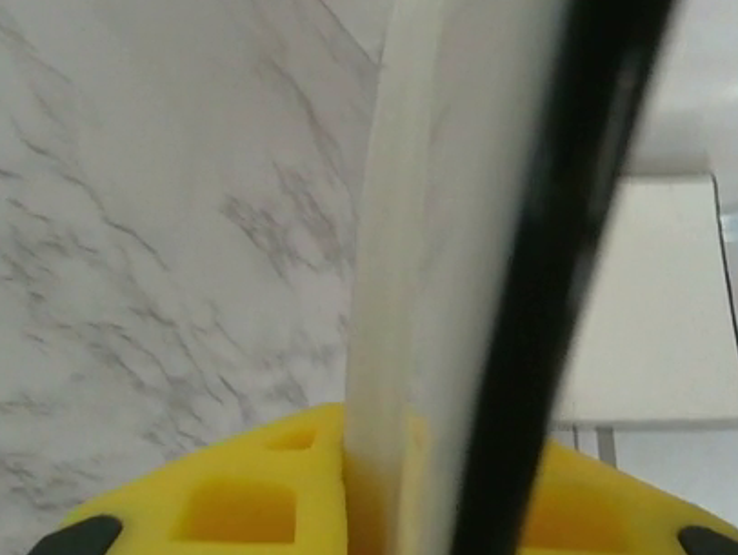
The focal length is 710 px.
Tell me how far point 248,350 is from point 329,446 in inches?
10.17

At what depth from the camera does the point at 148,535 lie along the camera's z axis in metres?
0.064

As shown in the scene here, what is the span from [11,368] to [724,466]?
74.0cm

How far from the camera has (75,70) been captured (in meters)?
0.254

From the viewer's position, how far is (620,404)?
565mm

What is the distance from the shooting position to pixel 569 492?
7.0 centimetres

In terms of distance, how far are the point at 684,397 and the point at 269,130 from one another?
398 mm

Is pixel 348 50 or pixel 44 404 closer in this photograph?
pixel 44 404

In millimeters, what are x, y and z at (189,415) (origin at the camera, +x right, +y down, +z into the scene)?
(-72, 55, 293)

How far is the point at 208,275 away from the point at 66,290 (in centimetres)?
7.7

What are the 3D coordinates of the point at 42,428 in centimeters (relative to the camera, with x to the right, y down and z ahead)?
(-10.2, 4.7, 23.0)

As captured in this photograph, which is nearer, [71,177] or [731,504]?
[71,177]

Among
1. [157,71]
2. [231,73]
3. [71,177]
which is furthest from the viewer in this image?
[231,73]

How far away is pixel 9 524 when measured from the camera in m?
0.217

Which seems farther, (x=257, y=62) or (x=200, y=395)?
(x=257, y=62)

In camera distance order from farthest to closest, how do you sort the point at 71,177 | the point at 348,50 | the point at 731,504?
the point at 731,504 > the point at 348,50 > the point at 71,177

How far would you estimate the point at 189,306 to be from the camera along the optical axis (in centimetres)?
30.0

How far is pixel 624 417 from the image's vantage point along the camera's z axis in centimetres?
56.1

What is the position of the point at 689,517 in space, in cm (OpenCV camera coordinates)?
(3.0, 2.2, 6.7)

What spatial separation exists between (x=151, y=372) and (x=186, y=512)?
21.8 cm

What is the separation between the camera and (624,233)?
1.997ft

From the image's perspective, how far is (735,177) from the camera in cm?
68.7

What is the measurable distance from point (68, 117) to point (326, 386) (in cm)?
20.6
